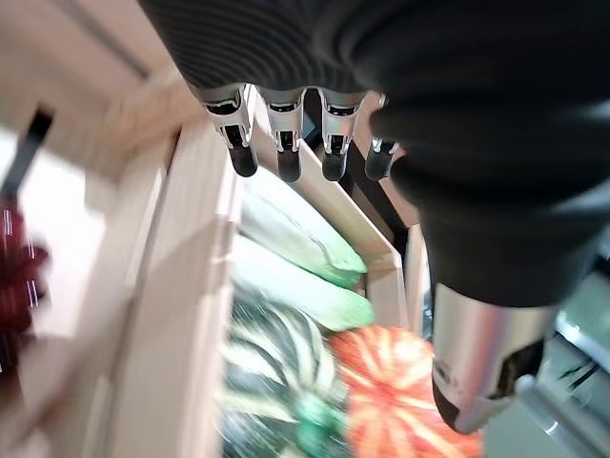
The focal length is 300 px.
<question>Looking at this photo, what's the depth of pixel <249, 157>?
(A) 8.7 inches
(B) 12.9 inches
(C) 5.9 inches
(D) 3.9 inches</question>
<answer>C</answer>
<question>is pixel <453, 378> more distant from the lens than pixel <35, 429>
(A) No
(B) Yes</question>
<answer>A</answer>
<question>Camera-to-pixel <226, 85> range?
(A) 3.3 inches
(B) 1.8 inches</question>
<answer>A</answer>
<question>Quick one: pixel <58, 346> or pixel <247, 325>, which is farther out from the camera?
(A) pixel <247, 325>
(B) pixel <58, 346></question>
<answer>A</answer>
